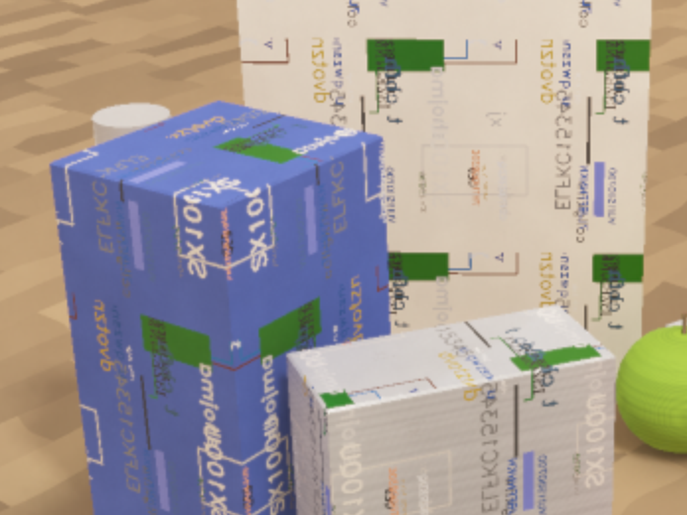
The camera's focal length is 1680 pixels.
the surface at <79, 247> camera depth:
20.4 inches
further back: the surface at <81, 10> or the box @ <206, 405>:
the surface at <81, 10>
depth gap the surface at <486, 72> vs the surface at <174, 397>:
8.9 inches
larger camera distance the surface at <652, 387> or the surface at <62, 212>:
the surface at <652, 387>
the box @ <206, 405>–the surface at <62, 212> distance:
2.9 inches
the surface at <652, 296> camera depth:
35.9 inches
